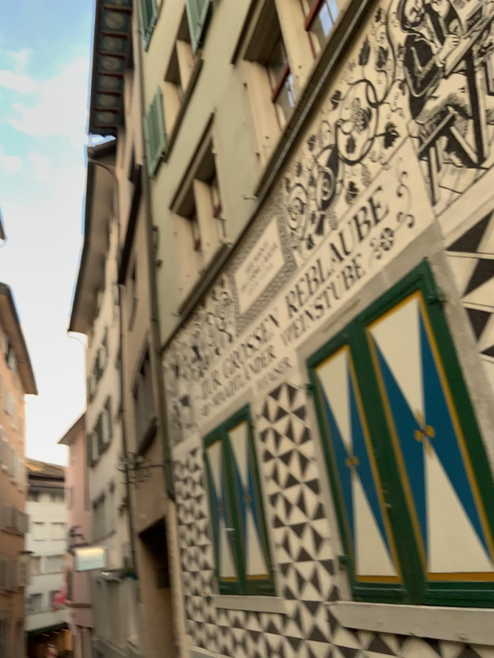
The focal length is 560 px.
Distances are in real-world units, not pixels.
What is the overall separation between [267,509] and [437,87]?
10.9 ft

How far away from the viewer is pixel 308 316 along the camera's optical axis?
3973mm

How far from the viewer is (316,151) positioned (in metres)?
3.83

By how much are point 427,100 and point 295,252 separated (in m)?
1.65

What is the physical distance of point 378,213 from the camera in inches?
124

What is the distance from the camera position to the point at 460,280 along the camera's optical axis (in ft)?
8.38

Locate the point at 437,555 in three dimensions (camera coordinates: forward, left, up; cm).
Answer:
(269, -91, -110)

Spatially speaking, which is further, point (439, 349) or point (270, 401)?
point (270, 401)

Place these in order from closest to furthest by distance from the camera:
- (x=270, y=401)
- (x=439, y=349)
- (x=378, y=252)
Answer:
(x=439, y=349) < (x=378, y=252) < (x=270, y=401)

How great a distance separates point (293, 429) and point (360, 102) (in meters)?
2.32

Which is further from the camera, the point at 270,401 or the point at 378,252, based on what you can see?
the point at 270,401

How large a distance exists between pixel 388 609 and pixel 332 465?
0.91m

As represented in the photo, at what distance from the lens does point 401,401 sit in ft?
9.63

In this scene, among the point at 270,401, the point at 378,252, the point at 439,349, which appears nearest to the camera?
the point at 439,349

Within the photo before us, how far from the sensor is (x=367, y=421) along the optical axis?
10.6ft

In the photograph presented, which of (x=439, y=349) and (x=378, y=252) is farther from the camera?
(x=378, y=252)

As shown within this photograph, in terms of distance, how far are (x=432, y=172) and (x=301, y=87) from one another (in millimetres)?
1764

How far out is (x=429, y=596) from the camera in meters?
2.75

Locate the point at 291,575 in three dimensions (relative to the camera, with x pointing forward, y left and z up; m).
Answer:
(4.21, -0.32, -1.88)

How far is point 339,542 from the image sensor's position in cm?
356

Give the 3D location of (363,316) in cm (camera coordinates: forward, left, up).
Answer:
(331, -68, 7)

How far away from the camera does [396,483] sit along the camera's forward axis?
2979 millimetres

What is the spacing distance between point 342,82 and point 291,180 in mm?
920
